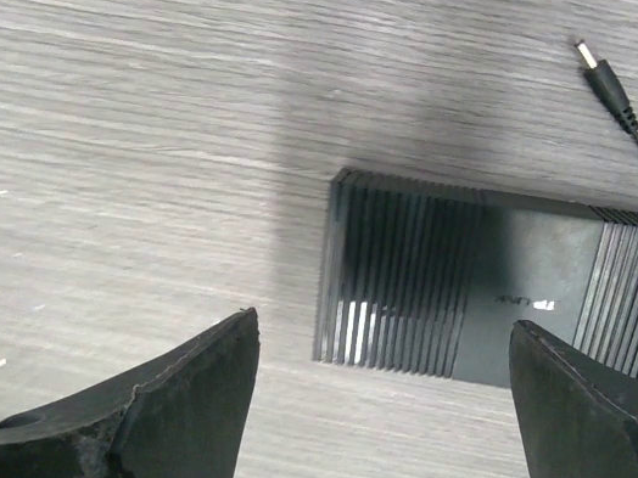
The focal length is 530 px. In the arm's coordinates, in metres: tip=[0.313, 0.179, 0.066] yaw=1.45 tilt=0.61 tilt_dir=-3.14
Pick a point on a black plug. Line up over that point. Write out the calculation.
Black plug: pixel (599, 74)
Where the gripper would land: (387, 293)
Error right in the image ≈ 0.069 m
Error up in the image ≈ 0.072 m
Image right, in the arm's axes = (cos(yaw), sin(yaw)) = (cos(1.45), sin(1.45)) = (0.121, 0.993)
Image up, in the arm's axes = (-sin(yaw), cos(yaw)) = (-0.993, 0.121)
Move = error right * image right + error up * image up = 0.069 * (0.121, 0.993) + 0.072 * (-0.993, 0.121) = (-0.063, 0.077) m
New position = tip + move = (0.313, 0.179) + (-0.063, 0.077) = (0.250, 0.256) m
Length of the move = sqrt((-0.063)^2 + 0.077^2) = 0.099 m
Lined up before the move (within 0.02 m)? 0.099 >= 0.02, so no
